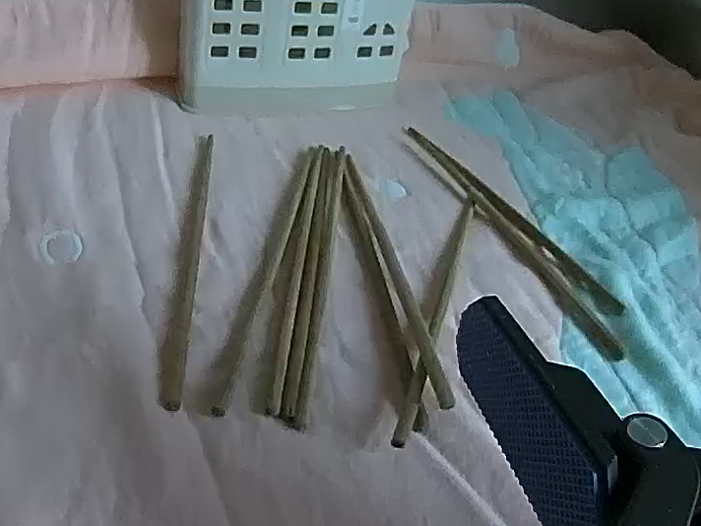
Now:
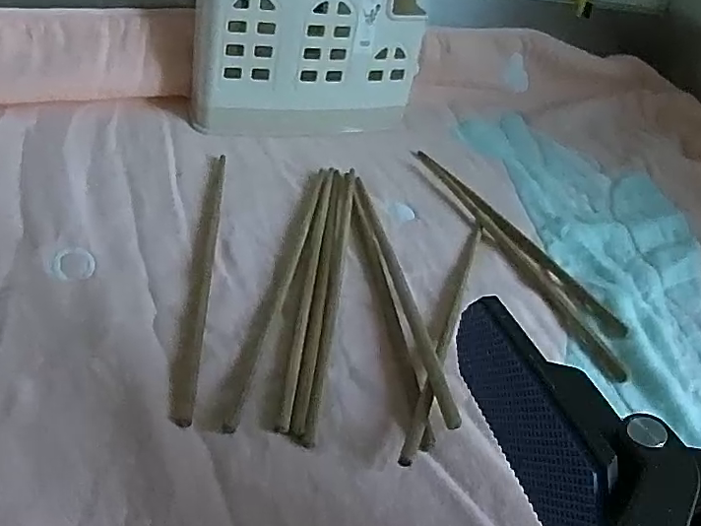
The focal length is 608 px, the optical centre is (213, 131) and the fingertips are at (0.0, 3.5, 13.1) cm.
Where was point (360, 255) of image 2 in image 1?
[351, 233]
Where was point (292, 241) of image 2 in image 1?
[282, 220]
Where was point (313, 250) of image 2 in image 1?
[303, 229]
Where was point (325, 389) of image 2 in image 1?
[316, 369]
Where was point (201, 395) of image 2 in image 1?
[190, 378]
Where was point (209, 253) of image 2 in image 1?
[197, 233]
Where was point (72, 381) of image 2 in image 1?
[61, 366]
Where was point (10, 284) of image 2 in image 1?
out of view
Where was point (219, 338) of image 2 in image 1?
[209, 319]
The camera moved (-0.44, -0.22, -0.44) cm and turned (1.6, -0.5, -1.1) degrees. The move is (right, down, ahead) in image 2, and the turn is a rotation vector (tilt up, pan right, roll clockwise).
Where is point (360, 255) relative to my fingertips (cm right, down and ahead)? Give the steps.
Match in image 1: (351, 233)
Lens distortion: small
With the camera's turn undone = (351, 233) rotated by (-1.6, 0.5, 1.1) degrees = (355, 253)
Shift in x = 355 − 360 = -5 px, too small to triangulate
Estimated depth ≈ 37.1 cm
Right of the camera ≈ 9.3 cm
Down from the camera ≈ 7.8 cm
Offset = (right, down, depth) − fingertips = (9.3, 7.8, 37.1) − (0.0, 3.5, 13.1) = (9.3, 4.3, 24.0) cm
Between the fingers? no
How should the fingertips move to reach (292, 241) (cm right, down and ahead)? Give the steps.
Match in image 1: (282, 220)
Lens distortion: small
With the camera's turn undone = (282, 220) rotated by (-1.6, 0.5, 1.1) degrees = (286, 239)
Shift in x = 286 − 292 = -6 px, too small to triangulate
Estimated depth ≈ 37.7 cm
Right of the camera = (x − centre x) × depth / focal length = (292 − 213) × 37.7 / 608 = 4.9 cm
Down from the camera = (y − centre y) × depth / focal length = (241 − 131) × 37.7 / 608 = 6.8 cm
Offset = (right, down, depth) − fingertips = (4.9, 6.8, 37.7) − (0.0, 3.5, 13.1) = (4.9, 3.3, 24.6) cm
Between the fingers? no
